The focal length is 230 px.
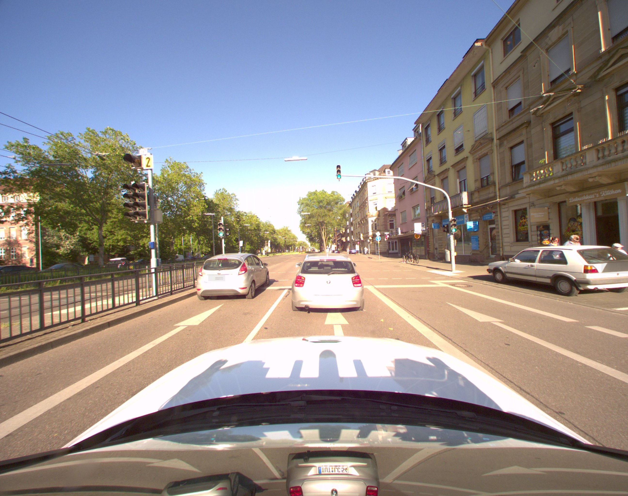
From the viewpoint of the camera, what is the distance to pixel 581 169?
8.96 m

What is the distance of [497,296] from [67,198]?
122ft

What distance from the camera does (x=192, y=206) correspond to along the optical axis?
41.4 metres

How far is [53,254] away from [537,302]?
58740 millimetres

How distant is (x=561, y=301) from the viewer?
20.5 ft

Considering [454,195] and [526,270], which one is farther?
[454,195]

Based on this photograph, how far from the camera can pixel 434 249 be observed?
23.6m

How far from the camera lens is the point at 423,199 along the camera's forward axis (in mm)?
24830

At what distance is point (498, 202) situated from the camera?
14378 mm

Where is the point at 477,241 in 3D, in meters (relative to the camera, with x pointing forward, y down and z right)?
(16.79, -0.33, 11.35)

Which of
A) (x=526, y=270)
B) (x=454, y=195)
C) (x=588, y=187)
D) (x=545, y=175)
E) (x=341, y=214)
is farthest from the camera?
(x=341, y=214)

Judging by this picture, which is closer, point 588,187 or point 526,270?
point 526,270

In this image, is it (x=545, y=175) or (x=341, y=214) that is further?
(x=341, y=214)

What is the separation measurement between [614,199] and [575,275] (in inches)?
222

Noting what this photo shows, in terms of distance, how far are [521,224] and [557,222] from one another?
6.90 ft

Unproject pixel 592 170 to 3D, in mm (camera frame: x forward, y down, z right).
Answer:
(8669, -2779, 10106)

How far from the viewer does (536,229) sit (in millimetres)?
12285

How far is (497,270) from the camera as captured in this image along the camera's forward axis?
948 centimetres

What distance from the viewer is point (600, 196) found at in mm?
9190

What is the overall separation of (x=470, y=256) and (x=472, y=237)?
1474 mm

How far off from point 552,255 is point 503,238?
646 centimetres

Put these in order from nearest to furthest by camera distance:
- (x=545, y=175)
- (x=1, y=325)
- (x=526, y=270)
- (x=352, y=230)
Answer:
(x=1, y=325), (x=526, y=270), (x=545, y=175), (x=352, y=230)

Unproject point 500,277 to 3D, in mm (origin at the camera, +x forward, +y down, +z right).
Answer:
(9386, 1227, 7276)
